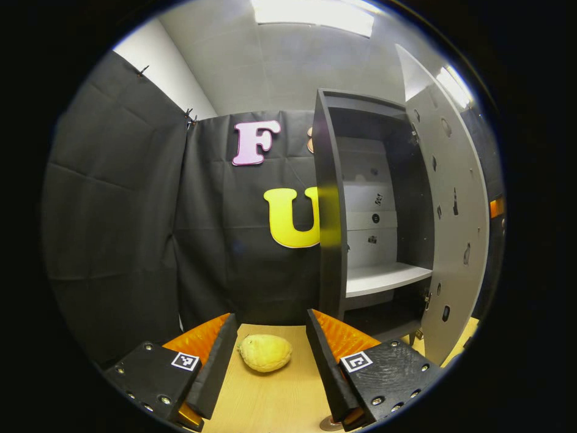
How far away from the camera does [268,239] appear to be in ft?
3.013

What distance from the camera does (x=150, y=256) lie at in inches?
28.05

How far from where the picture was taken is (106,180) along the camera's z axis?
0.479m

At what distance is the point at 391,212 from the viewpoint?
77.9 cm

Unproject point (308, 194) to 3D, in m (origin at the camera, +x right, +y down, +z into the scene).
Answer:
(0.099, -0.124, 0.964)

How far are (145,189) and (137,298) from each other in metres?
0.564

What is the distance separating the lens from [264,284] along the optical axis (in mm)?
903

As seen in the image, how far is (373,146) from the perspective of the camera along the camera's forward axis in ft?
2.516

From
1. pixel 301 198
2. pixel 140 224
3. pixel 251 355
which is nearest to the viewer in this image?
pixel 251 355

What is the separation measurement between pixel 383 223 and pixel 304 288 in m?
0.515

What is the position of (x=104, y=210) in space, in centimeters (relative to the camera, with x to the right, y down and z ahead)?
(-66.7, -3.0, 47.6)

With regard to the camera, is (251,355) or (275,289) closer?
(251,355)

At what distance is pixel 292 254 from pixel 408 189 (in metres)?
0.628

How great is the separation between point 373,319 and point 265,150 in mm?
1043

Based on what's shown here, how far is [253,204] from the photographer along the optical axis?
943mm

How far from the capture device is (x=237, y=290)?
0.895m

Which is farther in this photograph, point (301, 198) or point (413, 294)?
point (301, 198)

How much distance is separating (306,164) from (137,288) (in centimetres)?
106.2

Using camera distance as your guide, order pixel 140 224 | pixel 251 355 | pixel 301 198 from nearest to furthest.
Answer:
pixel 251 355 → pixel 140 224 → pixel 301 198

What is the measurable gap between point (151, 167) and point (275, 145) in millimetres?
658

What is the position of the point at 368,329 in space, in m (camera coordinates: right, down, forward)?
(0.295, 0.449, 0.540)

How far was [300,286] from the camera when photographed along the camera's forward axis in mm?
912

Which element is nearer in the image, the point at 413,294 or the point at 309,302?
the point at 413,294
